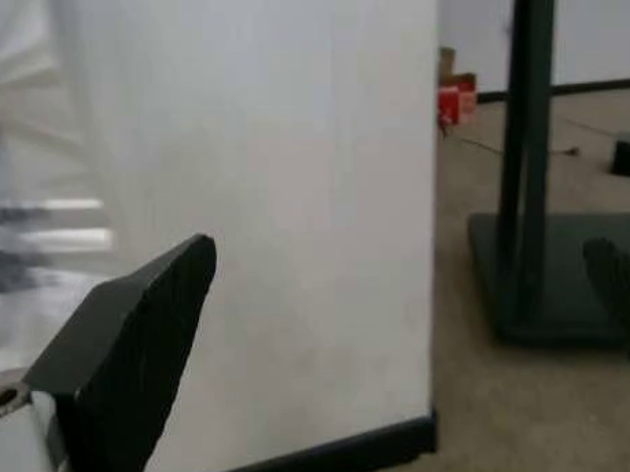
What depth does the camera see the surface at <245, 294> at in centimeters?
55.6
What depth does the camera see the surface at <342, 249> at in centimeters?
56.9
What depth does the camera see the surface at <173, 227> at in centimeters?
51.4
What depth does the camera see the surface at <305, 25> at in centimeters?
49.8
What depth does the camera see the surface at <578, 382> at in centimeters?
74.8
